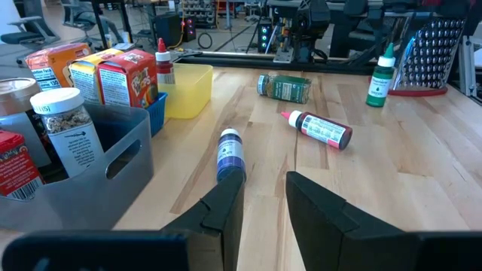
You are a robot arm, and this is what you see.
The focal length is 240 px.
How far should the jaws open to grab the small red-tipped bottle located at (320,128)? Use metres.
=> around 0.034 m
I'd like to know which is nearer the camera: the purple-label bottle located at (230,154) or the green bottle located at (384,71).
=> the purple-label bottle
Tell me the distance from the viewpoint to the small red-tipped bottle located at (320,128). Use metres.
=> around 0.390 m
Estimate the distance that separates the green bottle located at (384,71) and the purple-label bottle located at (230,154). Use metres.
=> around 0.379 m
